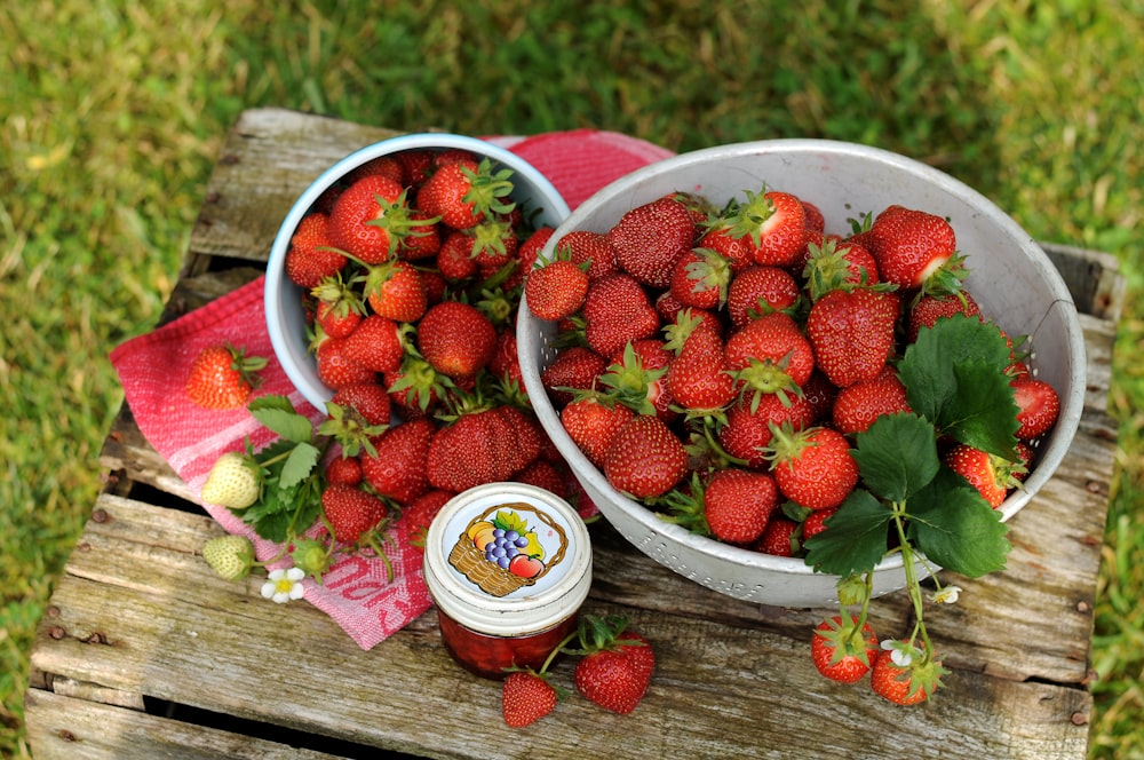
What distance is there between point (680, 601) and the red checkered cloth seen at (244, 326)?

Best guess: 30.8 centimetres.

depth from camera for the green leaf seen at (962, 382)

Looks like 72.7 centimetres.

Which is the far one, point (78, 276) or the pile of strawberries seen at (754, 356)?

Farther: point (78, 276)

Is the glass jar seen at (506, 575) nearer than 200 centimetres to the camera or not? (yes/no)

Yes

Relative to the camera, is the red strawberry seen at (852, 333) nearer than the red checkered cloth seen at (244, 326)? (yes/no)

Yes

